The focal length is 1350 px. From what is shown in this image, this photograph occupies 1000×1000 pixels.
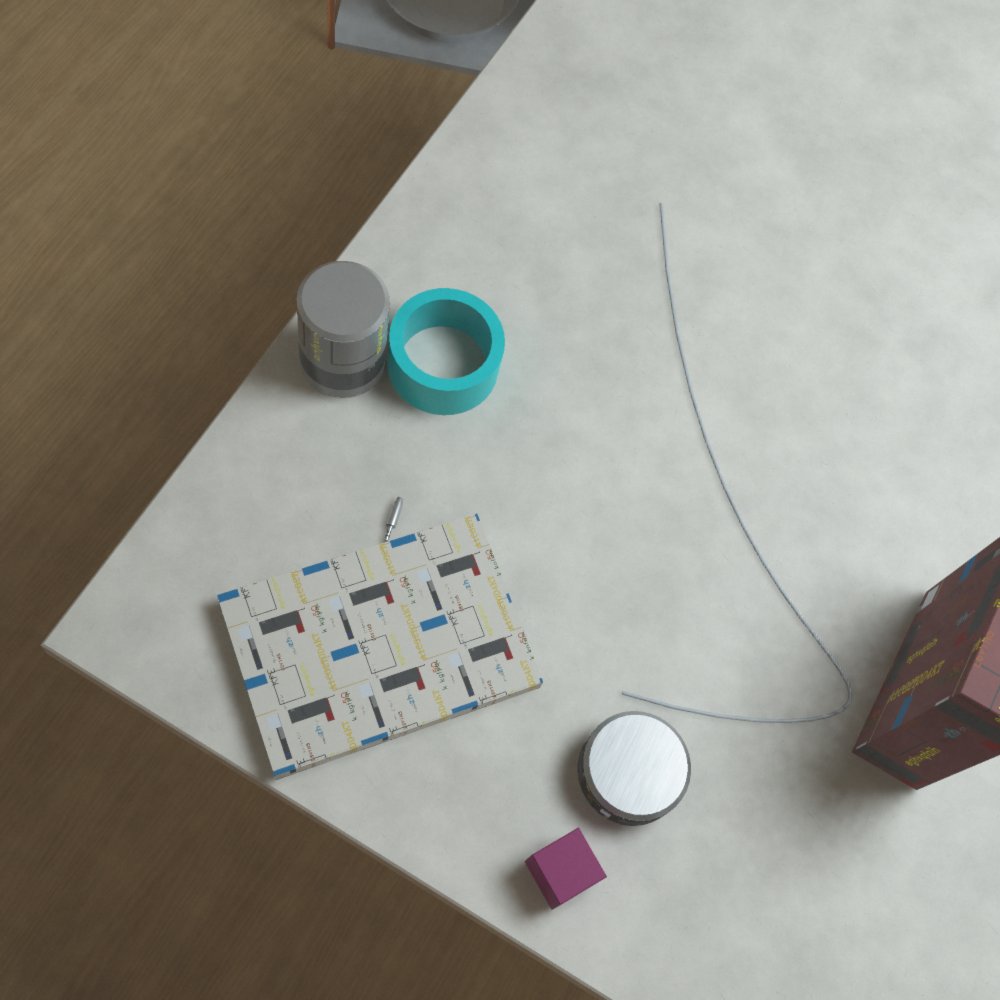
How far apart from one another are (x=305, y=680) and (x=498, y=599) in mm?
167

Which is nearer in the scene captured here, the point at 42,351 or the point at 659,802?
the point at 659,802

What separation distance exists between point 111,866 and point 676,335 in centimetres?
100.2

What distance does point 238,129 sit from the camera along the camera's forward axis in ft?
6.937

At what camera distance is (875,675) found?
44.44 inches

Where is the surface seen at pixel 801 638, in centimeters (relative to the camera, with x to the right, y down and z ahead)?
(25.3, 11.6, 113.3)

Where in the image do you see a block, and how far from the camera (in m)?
[565,868], 1.000 m

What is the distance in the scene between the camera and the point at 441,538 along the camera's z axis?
110.8 centimetres

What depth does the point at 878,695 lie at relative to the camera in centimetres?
111.9

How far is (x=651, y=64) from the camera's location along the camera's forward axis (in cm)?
133.9

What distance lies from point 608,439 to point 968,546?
32.9 cm

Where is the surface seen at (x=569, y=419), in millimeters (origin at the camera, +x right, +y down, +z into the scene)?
(61, -71, 1183)

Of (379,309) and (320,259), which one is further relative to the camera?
(320,259)

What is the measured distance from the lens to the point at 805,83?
1.352 m

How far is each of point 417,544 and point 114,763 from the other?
823 millimetres

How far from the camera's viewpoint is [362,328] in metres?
1.069

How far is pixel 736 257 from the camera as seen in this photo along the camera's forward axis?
1266mm

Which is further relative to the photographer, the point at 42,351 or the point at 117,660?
the point at 42,351
